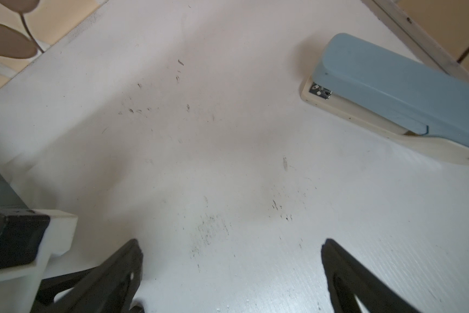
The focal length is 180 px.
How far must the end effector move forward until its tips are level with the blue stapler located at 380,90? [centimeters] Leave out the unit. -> 8.0
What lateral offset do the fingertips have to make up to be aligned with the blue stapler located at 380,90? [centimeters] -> 11.2 right
